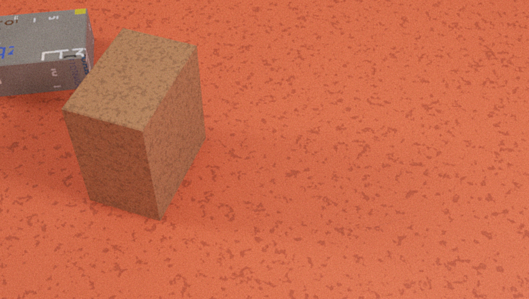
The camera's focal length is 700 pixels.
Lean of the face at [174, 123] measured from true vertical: 0°
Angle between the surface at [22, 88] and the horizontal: 90°
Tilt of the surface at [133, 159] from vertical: 0°
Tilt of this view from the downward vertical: 41°
